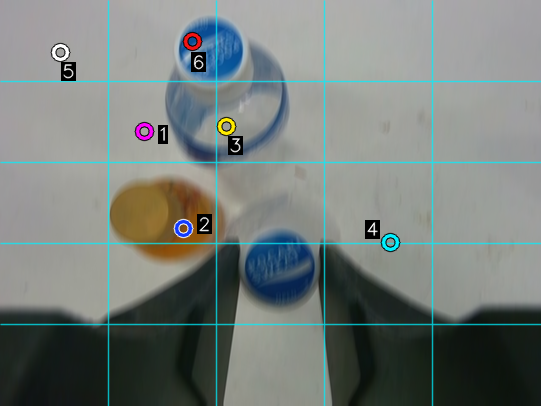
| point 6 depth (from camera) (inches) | 6 |
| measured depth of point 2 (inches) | 10 |
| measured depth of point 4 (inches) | 13 |
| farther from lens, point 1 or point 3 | point 1 |
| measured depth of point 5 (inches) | 15 |
